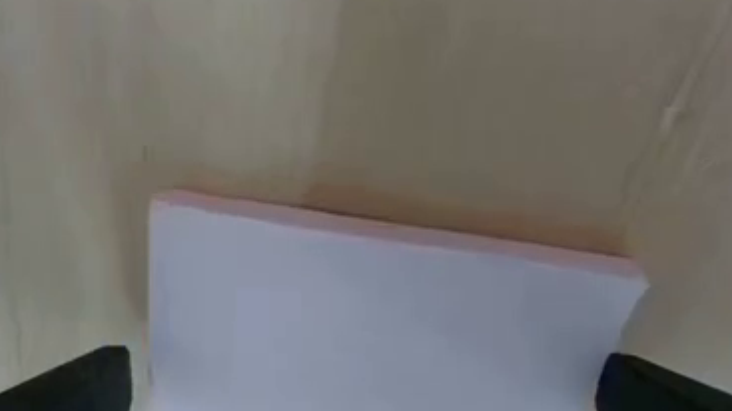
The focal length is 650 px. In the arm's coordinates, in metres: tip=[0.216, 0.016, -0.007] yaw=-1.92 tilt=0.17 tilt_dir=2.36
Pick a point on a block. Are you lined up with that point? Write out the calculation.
Block: pixel (383, 386)
Spot straight below the gripper: (366, 369)
Gap right in the image ~ 0.003 m
Gap up in the image ~ -0.003 m
Image right, in the arm's axes = (cos(yaw), sin(yaw)) = (cos(-1.92), sin(-1.92)) = (-0.342, -0.940)
Image up, in the arm's axes = (-sin(yaw), cos(yaw)) = (0.940, -0.342)
Move = gap right * image right + gap up * image up = 0.003 * (-0.342, -0.940) + (-0.003) * (0.940, -0.342) = (-0.004, -0.002) m
Target = tip + move = (0.216, 0.016) + (-0.004, -0.002) = (0.212, 0.014) m
Distance to move = sqrt((-0.004)**2 + (-0.002)**2) = 0.004 m
Lined up (within 0.02 m)? 0.004 < 0.02, so yes
